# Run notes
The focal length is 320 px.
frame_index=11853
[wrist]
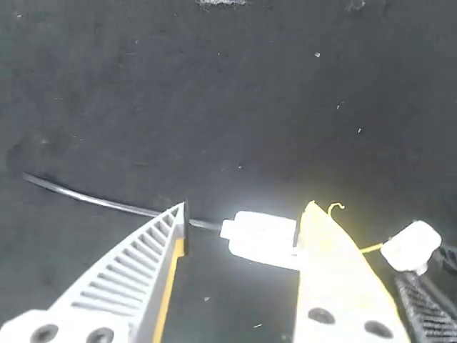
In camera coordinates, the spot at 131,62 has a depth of 232 millimetres.
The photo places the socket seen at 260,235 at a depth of 200 millimetres.
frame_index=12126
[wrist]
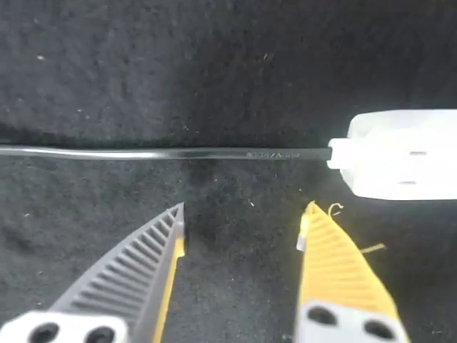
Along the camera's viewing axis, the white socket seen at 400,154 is 112 millimetres out.
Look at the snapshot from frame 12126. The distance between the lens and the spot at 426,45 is 115 millimetres.
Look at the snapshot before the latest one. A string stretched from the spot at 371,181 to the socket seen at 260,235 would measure 96 millimetres.
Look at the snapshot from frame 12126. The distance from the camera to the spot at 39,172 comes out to 132 millimetres.
